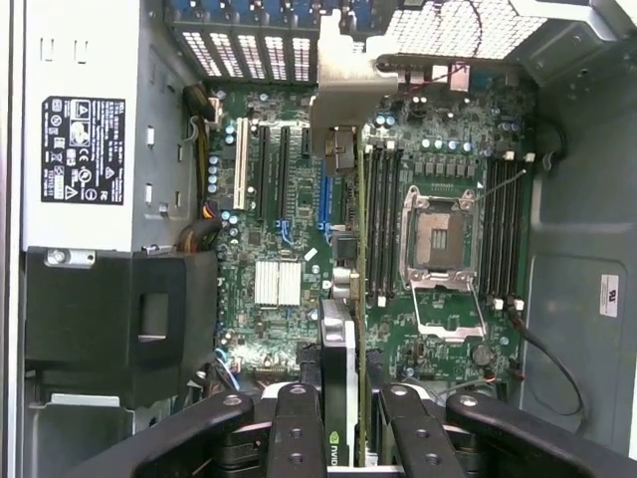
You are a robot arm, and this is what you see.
Along the viewing direction, how far away is the label? Give it in centimetres. Just the number. 23.5
the label broader than 11cm No
hey which is further back, the gpu or the CPU socket CPU socket
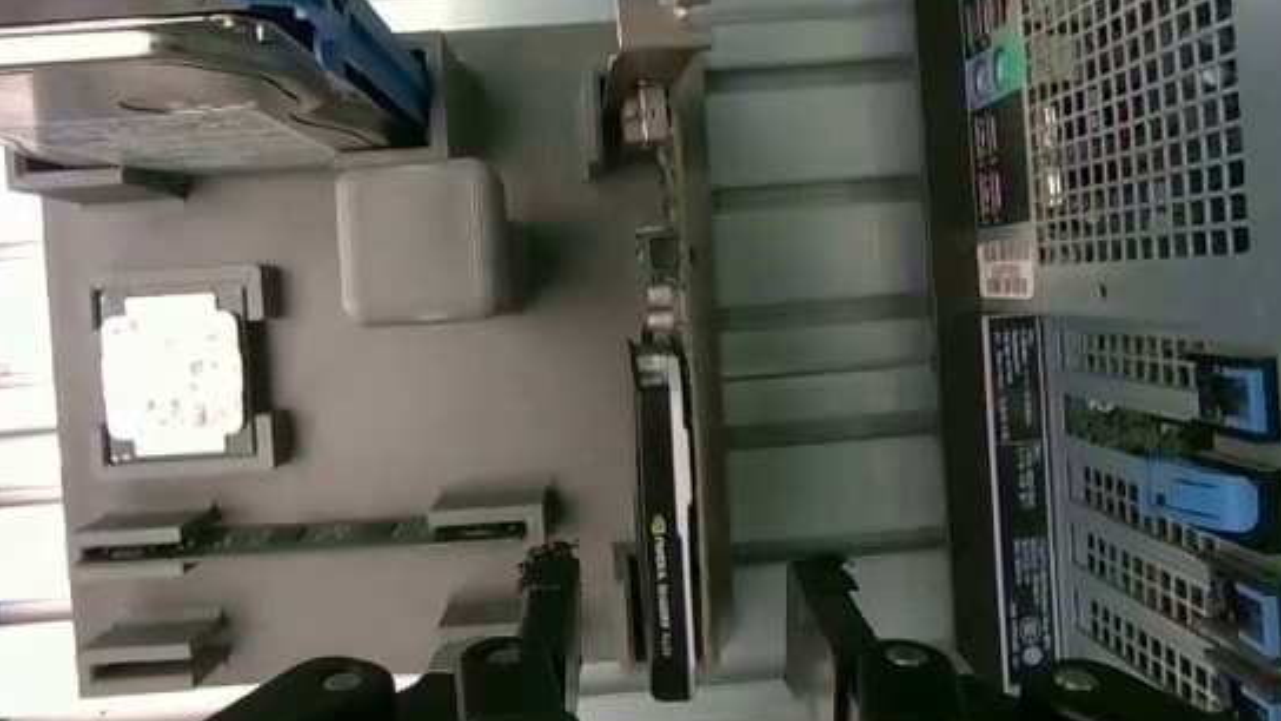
Along the viewing direction, how far away is the case? Give it in centimetres. Just the number. 20.3
hey which is further back, the blue rail or the cpu cpu
